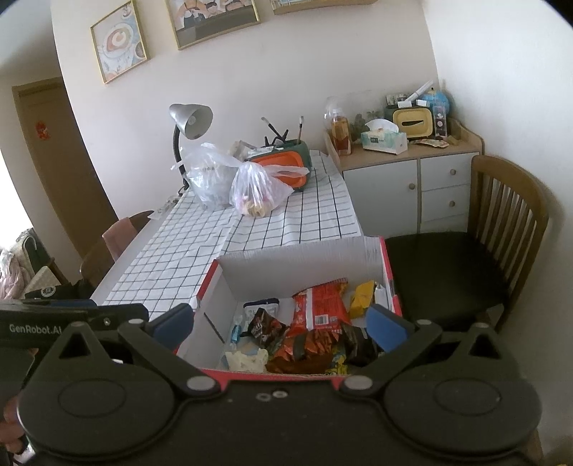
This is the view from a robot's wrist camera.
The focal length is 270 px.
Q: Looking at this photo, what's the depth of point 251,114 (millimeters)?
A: 1064 mm
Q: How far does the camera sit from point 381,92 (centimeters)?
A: 97.1 cm
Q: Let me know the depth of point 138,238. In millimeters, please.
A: 902 mm
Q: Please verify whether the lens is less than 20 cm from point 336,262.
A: No
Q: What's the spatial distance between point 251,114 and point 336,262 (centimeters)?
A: 90.9 cm
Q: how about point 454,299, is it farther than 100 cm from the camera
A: No
